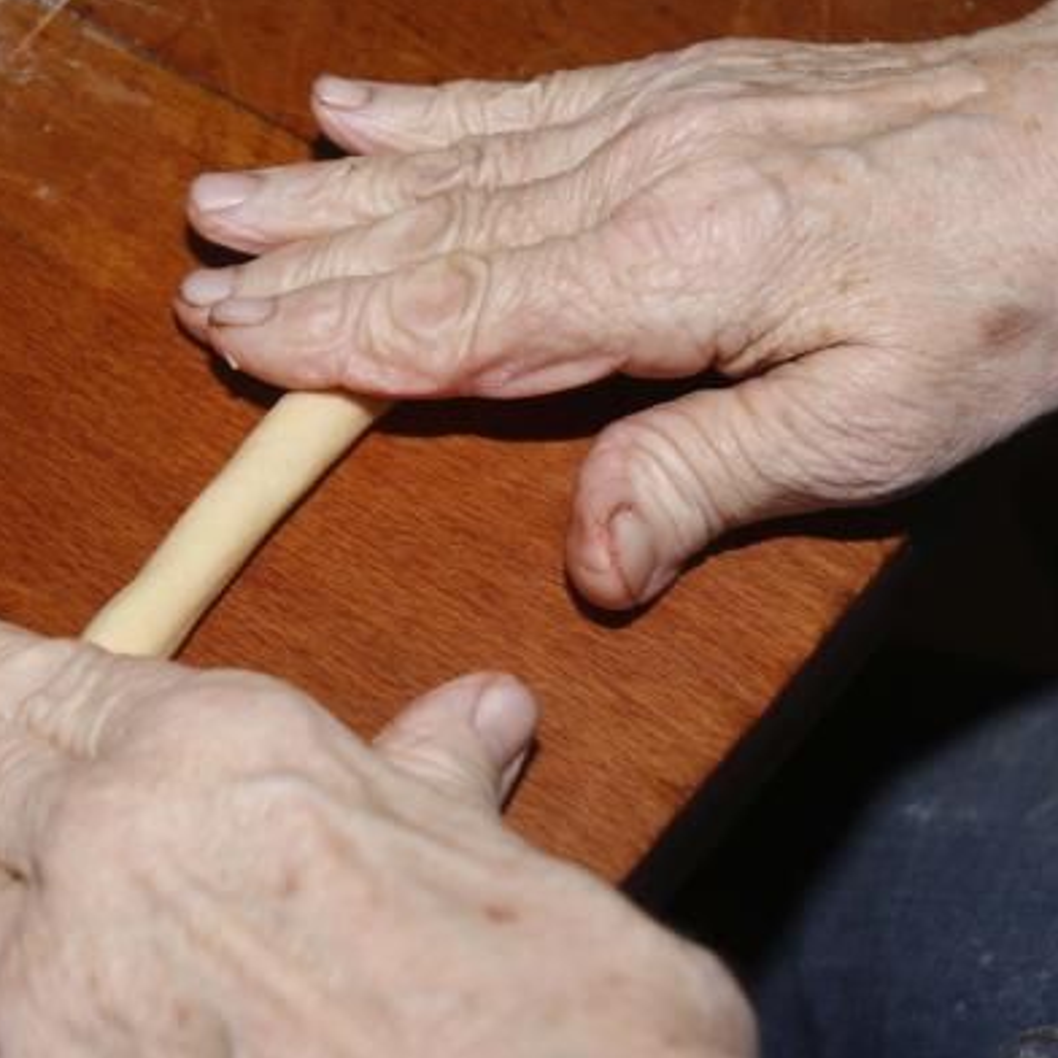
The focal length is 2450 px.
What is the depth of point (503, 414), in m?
0.427
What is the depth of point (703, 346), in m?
0.405
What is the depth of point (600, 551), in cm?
39.2
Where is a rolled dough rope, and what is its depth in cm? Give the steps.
Position in the image: (230, 522)
Opposite edges: (114, 651), (346, 395)
Apparent size = √((346 − 114)² + (651 − 395)²) = 345 px
True size ≈ 5.6 cm
Distance from the camera = focal length × true size ÷ apparent size = 2450 × 5.6 ÷ 345 = 39.8 cm
